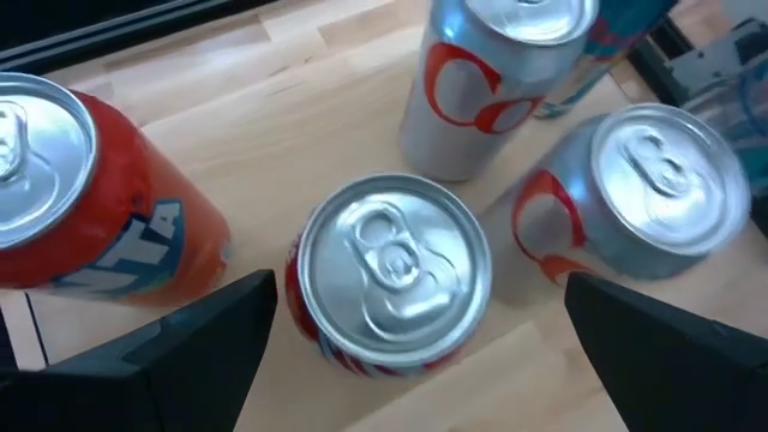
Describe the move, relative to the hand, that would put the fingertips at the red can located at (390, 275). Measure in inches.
left by 0.4 in; up by 0.1 in; forward by 0.1 in
